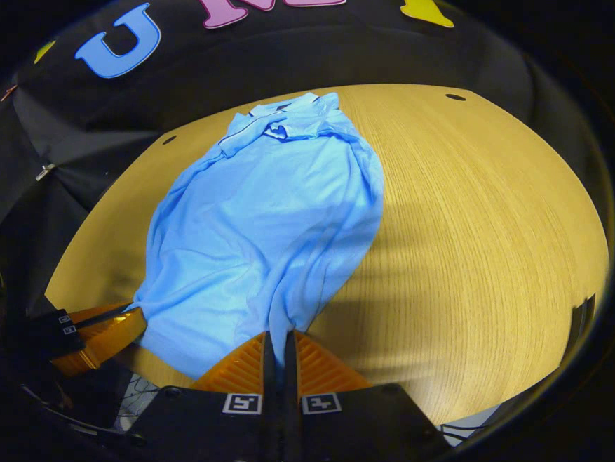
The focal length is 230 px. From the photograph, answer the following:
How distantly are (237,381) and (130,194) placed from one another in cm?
53.5

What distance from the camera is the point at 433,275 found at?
0.15 meters

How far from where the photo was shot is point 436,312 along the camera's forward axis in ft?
0.45

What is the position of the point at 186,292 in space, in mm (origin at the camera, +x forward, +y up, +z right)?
(179, -65, -110)

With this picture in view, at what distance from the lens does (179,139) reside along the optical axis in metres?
0.54

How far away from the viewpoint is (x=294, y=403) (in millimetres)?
64

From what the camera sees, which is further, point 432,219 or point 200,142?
point 200,142

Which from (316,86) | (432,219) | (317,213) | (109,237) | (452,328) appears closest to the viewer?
(452,328)

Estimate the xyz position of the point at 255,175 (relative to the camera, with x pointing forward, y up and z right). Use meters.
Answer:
(0.289, 0.086, -0.068)

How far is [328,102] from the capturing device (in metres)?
0.42

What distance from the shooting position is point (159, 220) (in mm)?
269

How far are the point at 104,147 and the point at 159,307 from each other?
83.6 centimetres

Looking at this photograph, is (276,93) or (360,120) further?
(276,93)

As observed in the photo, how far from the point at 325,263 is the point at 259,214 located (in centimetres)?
10.3

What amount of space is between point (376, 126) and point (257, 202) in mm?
249

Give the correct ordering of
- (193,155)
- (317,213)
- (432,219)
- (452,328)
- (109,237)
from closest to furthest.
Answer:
(452,328) → (432,219) → (317,213) → (109,237) → (193,155)

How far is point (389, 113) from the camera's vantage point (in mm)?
356

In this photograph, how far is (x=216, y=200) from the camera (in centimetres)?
27.2

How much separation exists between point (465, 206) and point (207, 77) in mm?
707

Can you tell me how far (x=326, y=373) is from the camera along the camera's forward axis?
0.09 m

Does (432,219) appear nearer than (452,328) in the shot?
No

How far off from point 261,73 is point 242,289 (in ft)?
2.10

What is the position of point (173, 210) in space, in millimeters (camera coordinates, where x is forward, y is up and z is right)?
(284, 35, -192)
